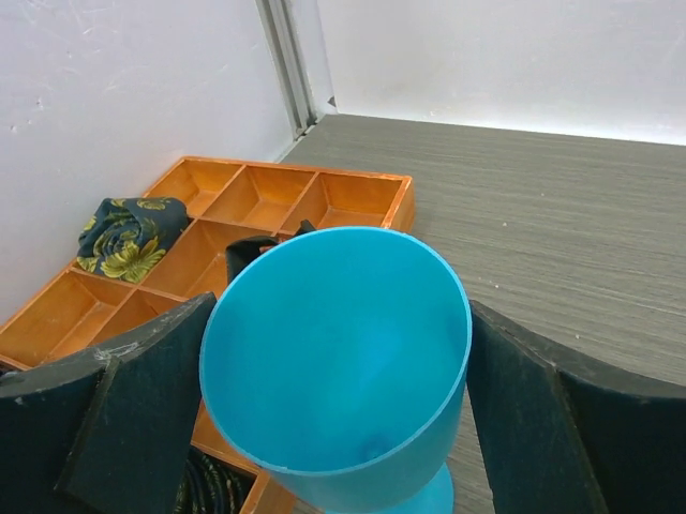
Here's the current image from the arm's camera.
Between the point at 331,87 and the point at 71,187, the one closer to the camera is the point at 71,187.
Relative to the camera, the point at 658,339 sits at a depth of 272 mm.
In terms of distance to the camera, between the point at 124,260 and the point at 249,66 the larger belongs to the point at 249,66.
Of the point at 554,154 and the point at 90,326, the lower depth value goes to the point at 90,326.
